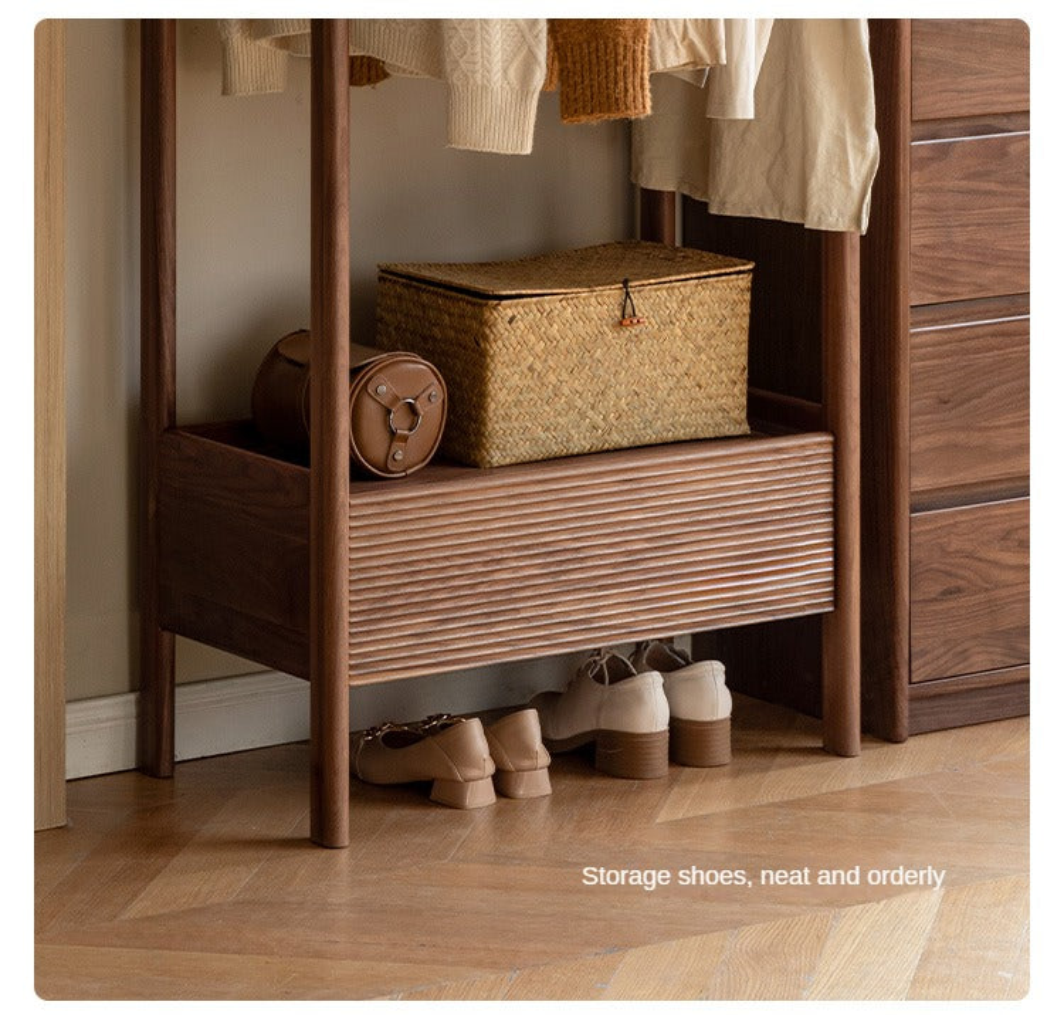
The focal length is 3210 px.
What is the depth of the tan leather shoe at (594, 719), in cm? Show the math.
Edge pixels: (531, 704), (668, 704)
Real span across the line of sight ≈ 17.9 cm
Span in pixels = 668 - 531 = 137 px
Depth = focal length * real span / span in pixels = 3210 * 17.9 / 137 = 419.4 cm
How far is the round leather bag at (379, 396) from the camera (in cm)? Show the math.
Edge pixels: (254, 381), (445, 428)
Real span across the line of sight ≈ 23.2 cm
Span in pixels = sqrt((445 - 254)^2 + (428 - 381)^2) = 197 px
Depth = focal length * real span / span in pixels = 3210 * 23.2 / 197 = 378.0 cm
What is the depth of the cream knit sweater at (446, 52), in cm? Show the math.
Edge pixels: (223, 86), (543, 86)
Real span across the line of sight ≈ 34.7 cm
Span in pixels = 543 - 223 = 320 px
Depth = focal length * real span / span in pixels = 3210 * 34.7 / 320 = 348.1 cm
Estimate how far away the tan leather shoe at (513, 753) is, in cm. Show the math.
Edge pixels: (511, 711), (528, 799)
Real span across the line of sight ≈ 11.3 cm
Span in pixels = sqrt((528 - 511)^2 + (799 - 711)^2) = 90 px
Depth = focal length * real span / span in pixels = 3210 * 11.3 / 90 = 403.0 cm
